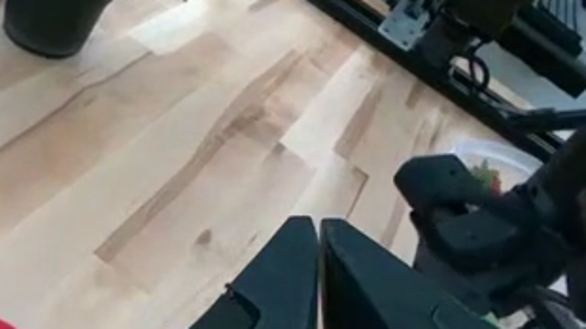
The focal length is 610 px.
Of the two, the spot at pixel [422, 180] and the spot at pixel [178, 95], the one nearest the camera is the spot at pixel [422, 180].
The z-distance from the camera to the spot at pixel [256, 233] is 18 inches.
The vector from the spot at pixel [178, 95] to the spot at pixel [256, 233] has a length of 6 inches.
